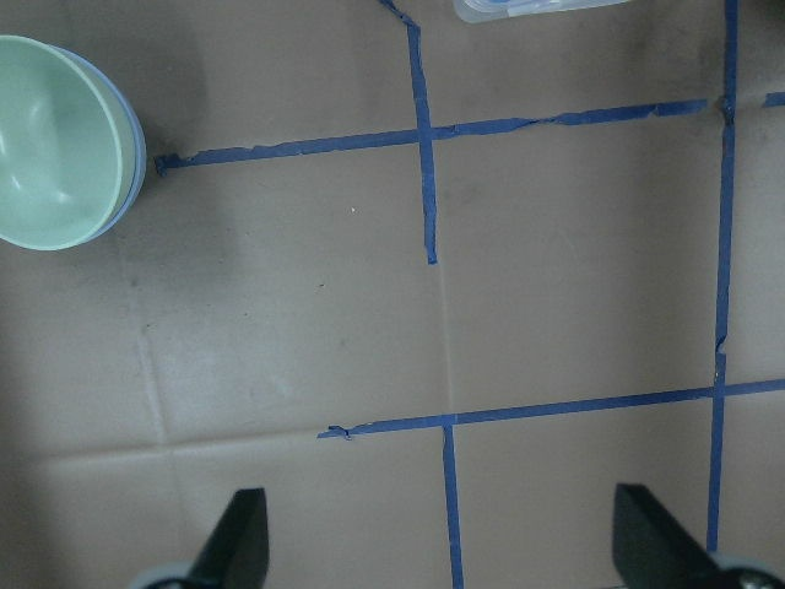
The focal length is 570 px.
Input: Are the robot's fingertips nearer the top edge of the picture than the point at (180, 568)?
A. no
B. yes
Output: B
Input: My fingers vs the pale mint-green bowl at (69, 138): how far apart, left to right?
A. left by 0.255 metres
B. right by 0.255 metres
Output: A
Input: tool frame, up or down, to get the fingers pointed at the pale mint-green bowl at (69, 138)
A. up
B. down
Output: A
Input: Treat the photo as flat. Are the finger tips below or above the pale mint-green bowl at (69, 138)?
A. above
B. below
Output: B
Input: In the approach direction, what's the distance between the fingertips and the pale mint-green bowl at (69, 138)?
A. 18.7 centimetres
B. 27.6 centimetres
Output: B
